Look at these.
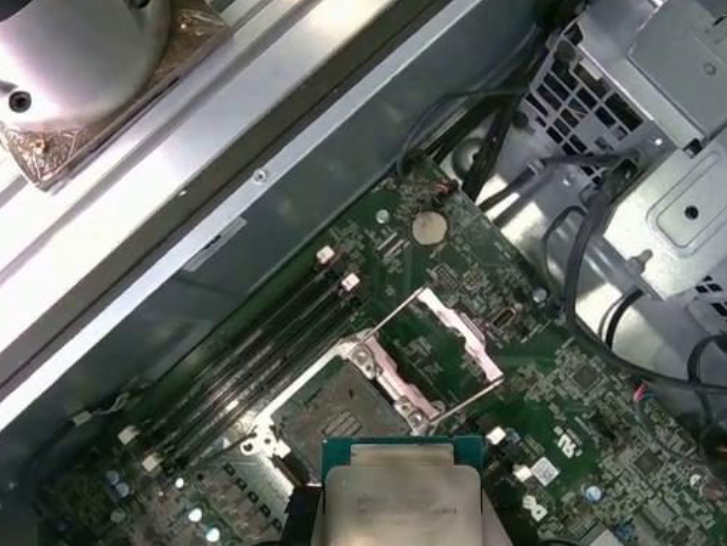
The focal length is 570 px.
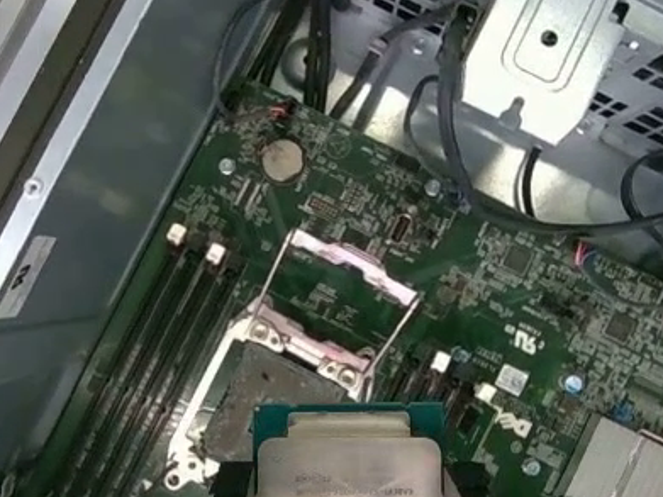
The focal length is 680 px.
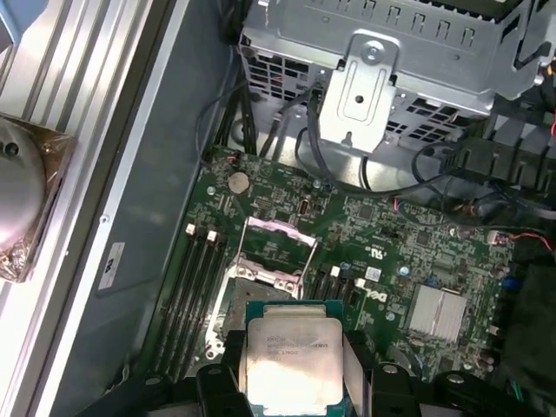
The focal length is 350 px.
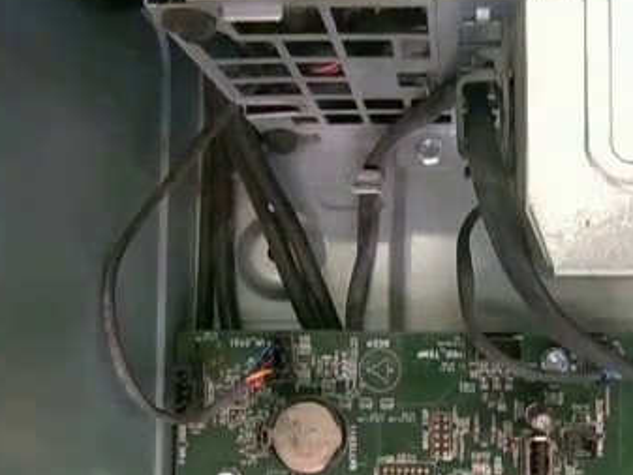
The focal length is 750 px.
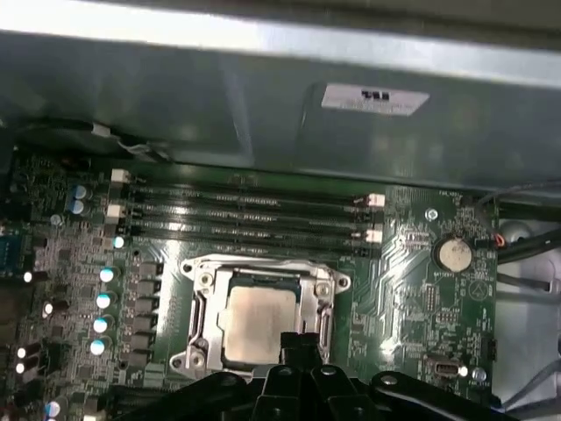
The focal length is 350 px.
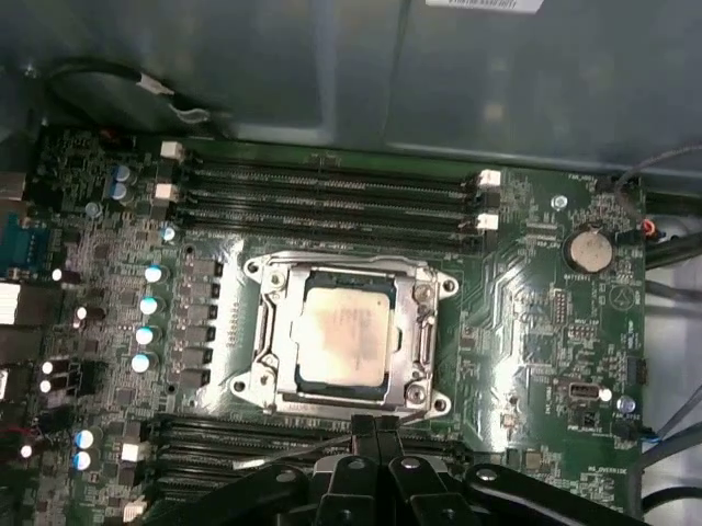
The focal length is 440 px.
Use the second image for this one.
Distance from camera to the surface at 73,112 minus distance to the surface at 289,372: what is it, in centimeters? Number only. -14.1
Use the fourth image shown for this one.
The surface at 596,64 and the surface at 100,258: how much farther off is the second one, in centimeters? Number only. 5.3
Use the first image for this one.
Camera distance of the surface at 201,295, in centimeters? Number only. 26.2
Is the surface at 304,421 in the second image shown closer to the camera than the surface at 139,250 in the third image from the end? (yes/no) Yes.
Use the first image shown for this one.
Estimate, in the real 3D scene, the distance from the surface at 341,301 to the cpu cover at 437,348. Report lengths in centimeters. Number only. 6.1
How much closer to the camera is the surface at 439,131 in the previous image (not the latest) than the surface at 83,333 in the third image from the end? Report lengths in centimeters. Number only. 5.0
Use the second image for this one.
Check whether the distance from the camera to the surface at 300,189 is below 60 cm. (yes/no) Yes.
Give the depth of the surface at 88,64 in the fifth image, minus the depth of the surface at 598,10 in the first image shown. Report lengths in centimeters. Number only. -15.2
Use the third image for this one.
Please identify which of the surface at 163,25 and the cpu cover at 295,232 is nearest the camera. surface at 163,25
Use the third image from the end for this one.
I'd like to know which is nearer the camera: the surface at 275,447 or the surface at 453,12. surface at 453,12
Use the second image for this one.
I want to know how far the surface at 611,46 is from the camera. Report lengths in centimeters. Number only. 24.9
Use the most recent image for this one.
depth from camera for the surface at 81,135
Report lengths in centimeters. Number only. 21.7
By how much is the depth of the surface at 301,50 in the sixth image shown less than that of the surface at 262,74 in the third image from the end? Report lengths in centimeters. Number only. 4.7
